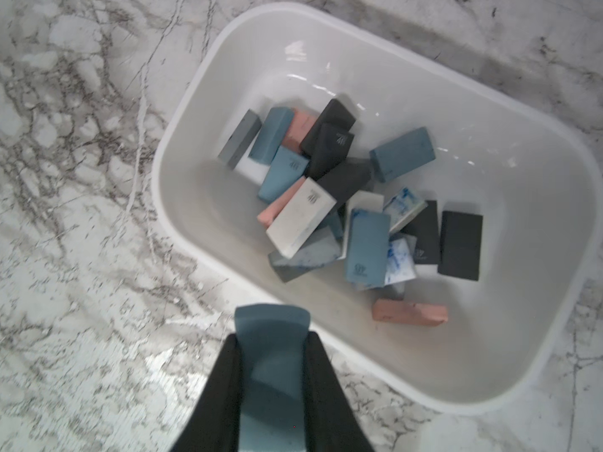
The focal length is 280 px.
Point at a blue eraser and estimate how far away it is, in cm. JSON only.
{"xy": [279, 118], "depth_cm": 22.5}
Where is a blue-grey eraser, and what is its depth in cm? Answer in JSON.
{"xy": [287, 168], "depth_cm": 21.8}
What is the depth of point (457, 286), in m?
0.214
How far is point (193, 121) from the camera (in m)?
0.198
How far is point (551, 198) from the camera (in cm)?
17.5
